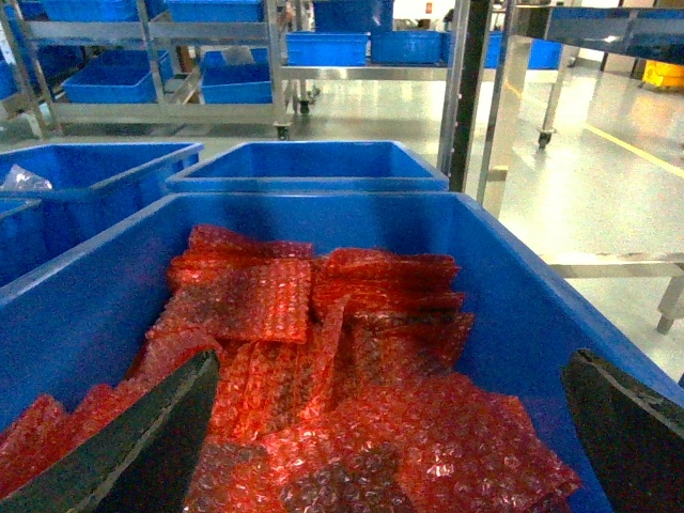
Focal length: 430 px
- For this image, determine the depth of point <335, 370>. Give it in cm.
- 32.2 centimetres
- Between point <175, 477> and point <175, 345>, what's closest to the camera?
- point <175, 477>
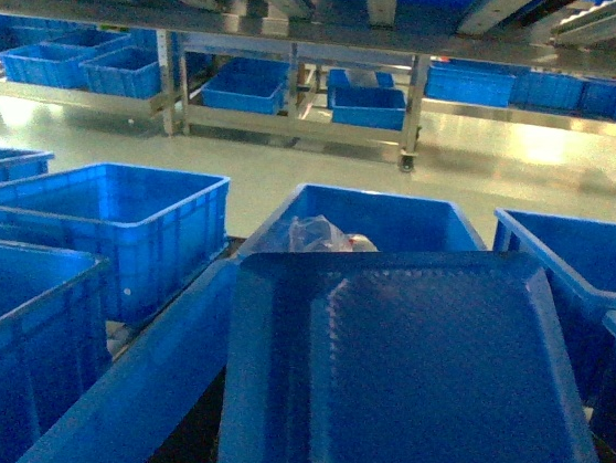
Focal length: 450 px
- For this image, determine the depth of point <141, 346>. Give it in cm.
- 36.0 centimetres
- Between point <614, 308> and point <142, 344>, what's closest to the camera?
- point <142, 344>
